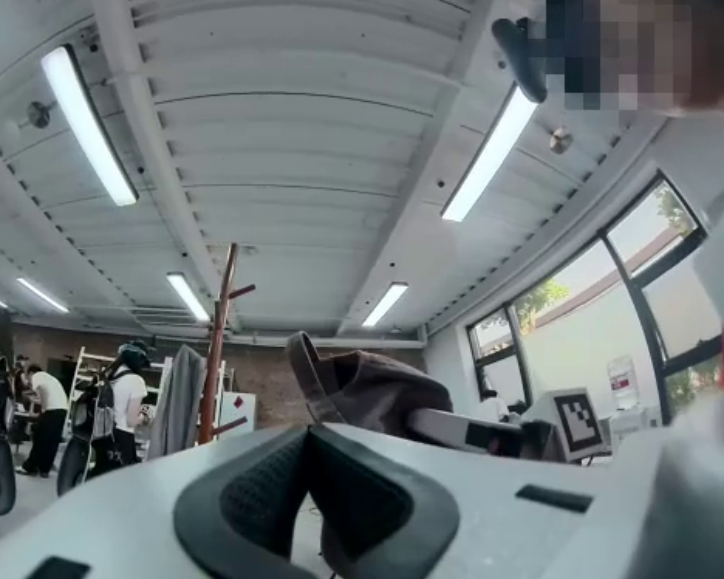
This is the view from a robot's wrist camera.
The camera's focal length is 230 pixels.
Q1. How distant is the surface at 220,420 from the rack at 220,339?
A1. The actual distance between the rack at 220,339 and the surface at 220,420 is close to 10.7 feet.

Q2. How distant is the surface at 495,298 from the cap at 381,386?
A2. The actual distance between the cap at 381,386 and the surface at 495,298 is close to 12.7 feet.

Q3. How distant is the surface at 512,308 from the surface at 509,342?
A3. The actual distance between the surface at 509,342 and the surface at 512,308 is close to 1.7 feet.

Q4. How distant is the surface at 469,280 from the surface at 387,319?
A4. The actual distance between the surface at 387,319 and the surface at 469,280 is close to 5.6 feet.

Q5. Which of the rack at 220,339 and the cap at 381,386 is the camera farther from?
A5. Between the cap at 381,386 and the rack at 220,339, the one that lies farther from the camera is the rack.

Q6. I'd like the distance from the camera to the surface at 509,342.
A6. Relative to the camera, the surface at 509,342 sits at a depth of 11.4 feet.

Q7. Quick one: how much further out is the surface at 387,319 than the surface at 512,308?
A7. Relative to the surface at 512,308, the surface at 387,319 is further back by 3.7 feet.

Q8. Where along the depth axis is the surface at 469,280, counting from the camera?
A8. The distance between the lens and the surface at 469,280 is 11.8 feet.

